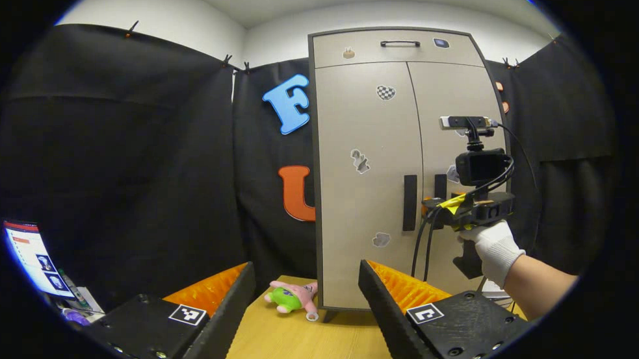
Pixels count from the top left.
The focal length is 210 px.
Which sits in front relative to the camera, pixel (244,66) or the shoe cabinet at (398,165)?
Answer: The shoe cabinet at (398,165)
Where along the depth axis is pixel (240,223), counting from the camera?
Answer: 93.7 centimetres
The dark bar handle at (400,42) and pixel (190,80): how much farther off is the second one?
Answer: 26.3 centimetres
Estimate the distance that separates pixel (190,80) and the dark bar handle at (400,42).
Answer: 78.4 centimetres
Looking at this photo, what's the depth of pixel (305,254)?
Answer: 94.5 centimetres
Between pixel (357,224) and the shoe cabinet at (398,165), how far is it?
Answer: 16.8 centimetres
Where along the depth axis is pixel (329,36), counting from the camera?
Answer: 42.6 centimetres
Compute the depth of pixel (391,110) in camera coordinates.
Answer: 40.6 centimetres
